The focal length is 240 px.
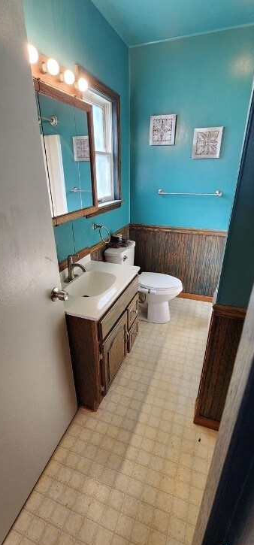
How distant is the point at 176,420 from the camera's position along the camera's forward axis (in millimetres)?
1474

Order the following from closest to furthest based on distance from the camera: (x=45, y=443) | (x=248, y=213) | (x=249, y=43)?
(x=248, y=213), (x=45, y=443), (x=249, y=43)

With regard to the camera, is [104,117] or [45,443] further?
[104,117]

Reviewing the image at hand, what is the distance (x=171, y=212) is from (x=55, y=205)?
154cm

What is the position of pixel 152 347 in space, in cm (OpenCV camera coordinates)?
(22, 65, 209)

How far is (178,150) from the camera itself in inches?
94.8

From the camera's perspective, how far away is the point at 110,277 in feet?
5.59

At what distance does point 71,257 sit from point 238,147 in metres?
1.87

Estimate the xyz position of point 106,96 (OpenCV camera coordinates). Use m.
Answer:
(-0.17, -1.42, 1.98)

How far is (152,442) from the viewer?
1.35 meters

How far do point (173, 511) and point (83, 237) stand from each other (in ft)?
5.44

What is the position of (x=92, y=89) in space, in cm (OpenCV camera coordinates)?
(-25, -135, 181)

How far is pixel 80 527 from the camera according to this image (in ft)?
3.34

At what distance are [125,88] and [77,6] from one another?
845 mm

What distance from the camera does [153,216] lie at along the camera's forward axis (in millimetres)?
2731

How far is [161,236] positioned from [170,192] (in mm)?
486

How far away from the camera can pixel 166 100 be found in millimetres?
2298

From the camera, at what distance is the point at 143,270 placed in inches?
118

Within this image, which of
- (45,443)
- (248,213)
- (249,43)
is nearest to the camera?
(248,213)

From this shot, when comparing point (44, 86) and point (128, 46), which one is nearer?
point (44, 86)

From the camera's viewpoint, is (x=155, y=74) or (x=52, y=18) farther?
(x=155, y=74)

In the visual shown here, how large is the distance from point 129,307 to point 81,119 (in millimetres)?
1291

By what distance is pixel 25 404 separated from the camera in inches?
39.9
